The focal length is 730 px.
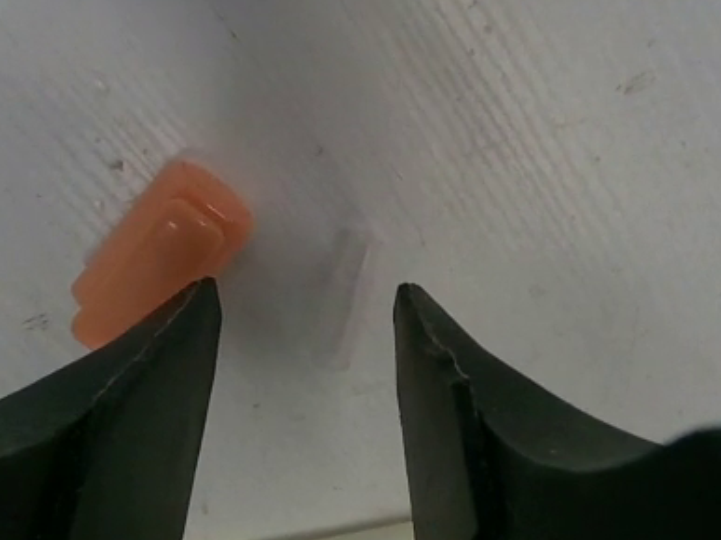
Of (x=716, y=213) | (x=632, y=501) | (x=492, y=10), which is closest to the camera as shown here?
(x=632, y=501)

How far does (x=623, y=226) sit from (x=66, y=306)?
0.442 ft

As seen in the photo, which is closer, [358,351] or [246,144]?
[246,144]

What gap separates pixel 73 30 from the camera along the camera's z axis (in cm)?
15.0

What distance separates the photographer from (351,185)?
0.549 ft

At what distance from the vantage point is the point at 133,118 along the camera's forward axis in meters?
0.158

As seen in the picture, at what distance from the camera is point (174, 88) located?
156 mm

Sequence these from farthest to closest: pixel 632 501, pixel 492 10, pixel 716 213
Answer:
pixel 716 213 → pixel 492 10 → pixel 632 501

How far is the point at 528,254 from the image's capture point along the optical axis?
0.579 feet

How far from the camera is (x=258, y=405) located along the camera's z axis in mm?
187

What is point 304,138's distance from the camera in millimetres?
162

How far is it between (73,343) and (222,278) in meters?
0.041

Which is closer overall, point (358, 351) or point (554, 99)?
point (554, 99)

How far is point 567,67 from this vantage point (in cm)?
16.0

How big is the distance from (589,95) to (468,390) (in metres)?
0.097

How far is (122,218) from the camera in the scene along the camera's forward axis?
16.6 centimetres

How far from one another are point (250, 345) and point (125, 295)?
0.036 metres

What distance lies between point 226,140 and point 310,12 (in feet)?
0.111

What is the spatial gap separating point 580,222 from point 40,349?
0.440 ft

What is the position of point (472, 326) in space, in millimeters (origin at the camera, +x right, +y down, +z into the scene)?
(27, 14, 183)

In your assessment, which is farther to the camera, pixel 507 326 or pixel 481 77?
pixel 507 326

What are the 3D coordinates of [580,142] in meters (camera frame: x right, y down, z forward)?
(0.050, -0.029, 0.167)

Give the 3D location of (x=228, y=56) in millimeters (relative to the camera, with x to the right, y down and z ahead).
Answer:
(-29, -46, 155)
